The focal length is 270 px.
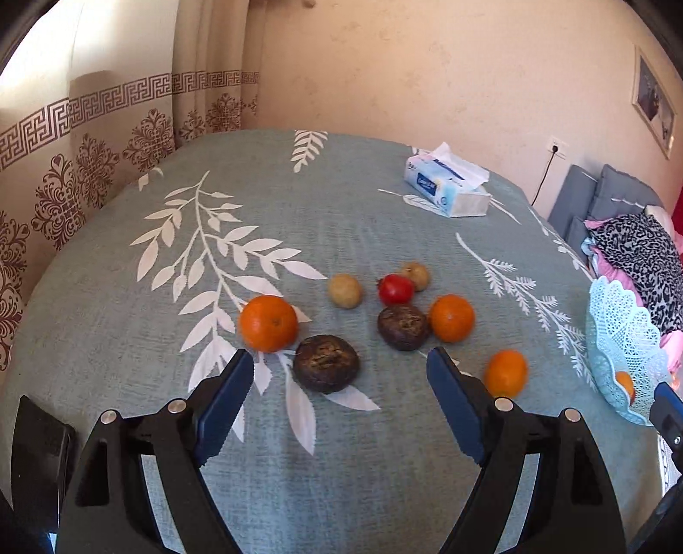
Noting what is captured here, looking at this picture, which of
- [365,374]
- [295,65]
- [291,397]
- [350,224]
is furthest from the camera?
[295,65]

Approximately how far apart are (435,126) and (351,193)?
931mm

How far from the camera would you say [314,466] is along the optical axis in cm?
12.3

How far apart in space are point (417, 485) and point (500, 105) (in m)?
1.388

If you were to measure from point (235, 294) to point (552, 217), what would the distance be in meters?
1.757

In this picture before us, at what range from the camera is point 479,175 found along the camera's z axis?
34.1 centimetres

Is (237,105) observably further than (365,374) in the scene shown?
Yes

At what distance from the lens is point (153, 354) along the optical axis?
151 mm

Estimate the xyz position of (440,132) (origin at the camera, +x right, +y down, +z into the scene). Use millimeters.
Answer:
(439, -645, 1001)

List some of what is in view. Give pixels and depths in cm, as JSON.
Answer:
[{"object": "red fruit", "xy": [396, 289], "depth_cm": 21.0}, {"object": "dark brown wrinkled round fruit", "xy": [326, 363], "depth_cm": 15.3}, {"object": "big orange", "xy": [269, 323], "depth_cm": 15.9}]

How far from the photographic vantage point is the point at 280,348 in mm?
167

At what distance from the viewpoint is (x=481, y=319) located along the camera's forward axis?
226 millimetres

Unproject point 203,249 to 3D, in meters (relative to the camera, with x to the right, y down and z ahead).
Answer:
(-0.136, -0.027, 0.235)

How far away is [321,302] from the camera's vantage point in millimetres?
215

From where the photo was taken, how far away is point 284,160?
16.06 inches

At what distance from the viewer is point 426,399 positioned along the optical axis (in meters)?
0.164

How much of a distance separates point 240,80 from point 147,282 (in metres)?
0.670

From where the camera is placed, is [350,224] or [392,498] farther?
[350,224]
